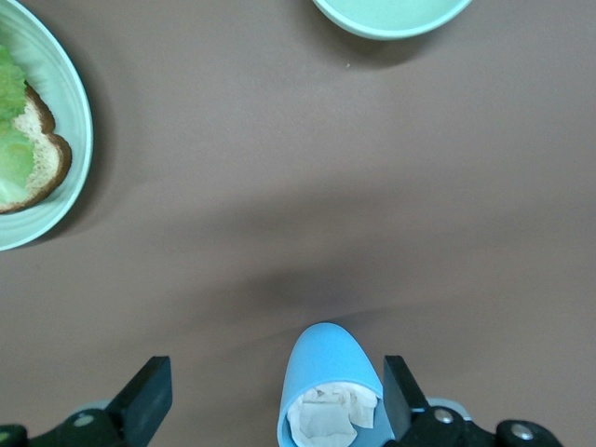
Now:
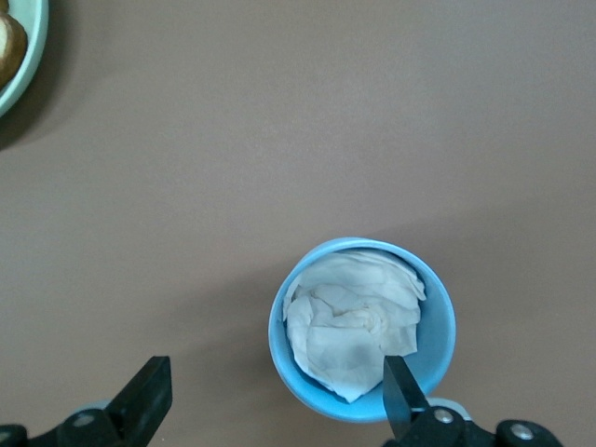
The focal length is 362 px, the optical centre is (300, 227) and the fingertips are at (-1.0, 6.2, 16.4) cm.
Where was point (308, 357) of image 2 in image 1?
[300, 428]
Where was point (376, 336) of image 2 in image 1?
[346, 408]
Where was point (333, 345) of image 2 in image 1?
[317, 415]
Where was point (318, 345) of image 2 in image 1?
[307, 416]
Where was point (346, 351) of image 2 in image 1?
[326, 420]
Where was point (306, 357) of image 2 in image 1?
[299, 430]
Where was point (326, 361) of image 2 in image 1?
[311, 430]
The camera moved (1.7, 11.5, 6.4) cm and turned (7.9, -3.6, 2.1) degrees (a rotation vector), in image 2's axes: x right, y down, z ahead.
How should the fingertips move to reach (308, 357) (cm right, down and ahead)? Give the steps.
In image 1: (300, 428)
Lens distortion: small
With the camera's turn undone = (300, 428) rotated by (-7.9, 3.6, -2.1) degrees = (333, 499)
Shift in y = 499 - 357 = 142 px
Pixels from centre = 499 - 227 = 272 px
Depth = (focal length * move down - pixels from centre * move ahead) / shift = (362 * 11.5 - 272 * 6.4) / 142 = (4163 - 1740.8) / 142 = 2422.2 / 142 = 17.1 cm
Right of the camera = (x - centre x) * depth / focal length = (308 - 300) * 17.1 / 362 = 0.4 cm
Down from the camera = (y - centre y) * depth / focal length = (357 - 227) * 17.1 / 362 = 6.1 cm
From the fingertips = (right, down, depth) - fingertips = (0.4, 6.1, 17.1) - (-1.0, 6.2, 16.4) = (1.4, -0.1, 0.7) cm
Is that point where the fingertips would close? maybe
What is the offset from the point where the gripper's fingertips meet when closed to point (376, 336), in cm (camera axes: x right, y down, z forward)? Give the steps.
In image 1: (346, 408)
Lens distortion: small
With the camera's turn undone = (346, 408) rotated by (-7.9, 3.6, -2.1) degrees = (383, 476)
Shift in y = 476 - 336 = 140 px
Pixels from centre = 476 - 227 = 249 px
Depth = (focal length * move down - pixels from centre * move ahead) / shift = (362 * 11.5 - 249 * 6.4) / 140 = (4163 - 1593.6) / 140 = 2569.4 / 140 = 18.4 cm
Right of the camera = (x - centre x) * depth / focal length = (376 - 300) * 18.4 / 362 = 3.9 cm
Down from the camera = (y - centre y) * depth / focal length = (336 - 227) * 18.4 / 362 = 5.5 cm
From the fingertips = (right, down, depth) - fingertips = (3.9, 5.5, 18.4) - (-1.0, 6.2, 16.4) = (4.9, -0.7, 2.0) cm
Is that point where the fingertips would close? no
